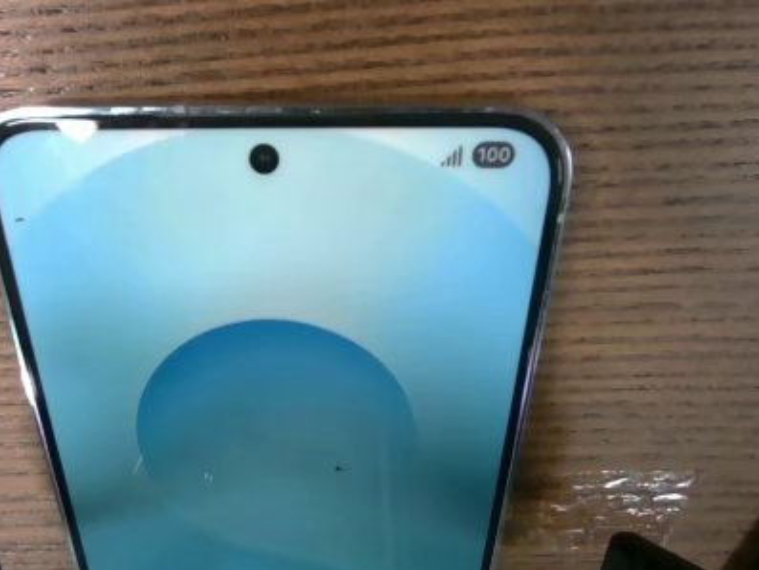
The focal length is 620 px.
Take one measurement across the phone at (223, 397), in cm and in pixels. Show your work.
Physical span ≈ 7.3 cm
Edge pixels: (29, 397), (526, 397)
Span in pixels = 526 − 29 = 497 px
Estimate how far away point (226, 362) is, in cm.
8.7
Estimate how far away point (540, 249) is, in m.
0.08
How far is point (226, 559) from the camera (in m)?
0.10
